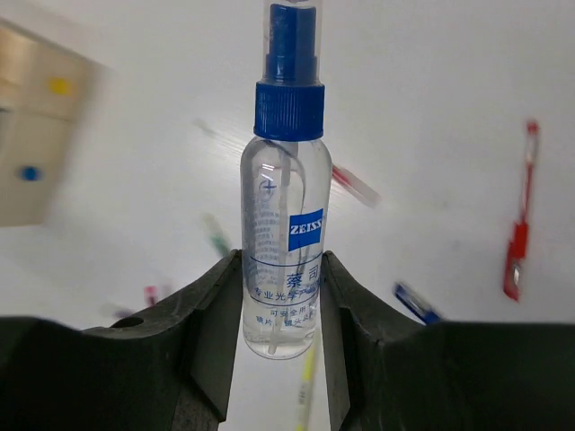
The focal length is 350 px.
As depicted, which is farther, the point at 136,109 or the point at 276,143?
the point at 136,109

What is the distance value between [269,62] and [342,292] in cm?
6.8

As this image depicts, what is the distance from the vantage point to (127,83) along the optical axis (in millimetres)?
419

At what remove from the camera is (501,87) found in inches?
11.69

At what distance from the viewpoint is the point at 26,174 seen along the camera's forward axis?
42.0cm

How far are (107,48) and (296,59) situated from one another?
43.0 cm

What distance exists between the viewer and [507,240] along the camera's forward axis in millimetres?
299

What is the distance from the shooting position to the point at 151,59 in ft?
1.335

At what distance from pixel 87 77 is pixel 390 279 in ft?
1.409

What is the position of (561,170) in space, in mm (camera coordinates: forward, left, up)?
(286, -218, 35)

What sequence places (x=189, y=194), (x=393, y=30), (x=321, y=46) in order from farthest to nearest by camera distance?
1. (x=189, y=194)
2. (x=321, y=46)
3. (x=393, y=30)

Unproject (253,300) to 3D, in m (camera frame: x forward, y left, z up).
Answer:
(0.131, 0.015, -0.032)

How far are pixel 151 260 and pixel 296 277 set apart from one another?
33.9 centimetres

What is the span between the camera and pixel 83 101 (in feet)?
1.445

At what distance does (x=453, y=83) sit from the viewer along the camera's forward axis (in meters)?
0.309

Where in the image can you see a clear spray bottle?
(286, 224)

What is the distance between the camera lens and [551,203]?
289 millimetres

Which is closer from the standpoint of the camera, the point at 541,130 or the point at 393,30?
the point at 541,130
